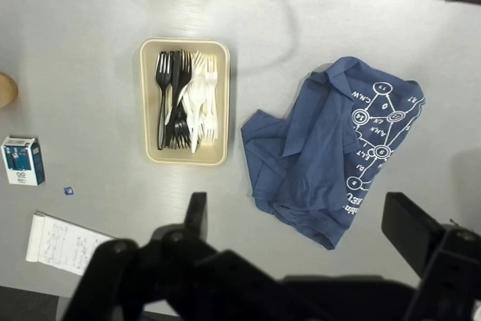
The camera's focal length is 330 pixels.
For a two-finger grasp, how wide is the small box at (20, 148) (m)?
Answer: That'd be about 0.074 meters.
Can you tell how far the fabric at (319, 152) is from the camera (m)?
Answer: 0.590 meters, roughly.
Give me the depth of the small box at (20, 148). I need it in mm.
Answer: Estimated at 656 millimeters.
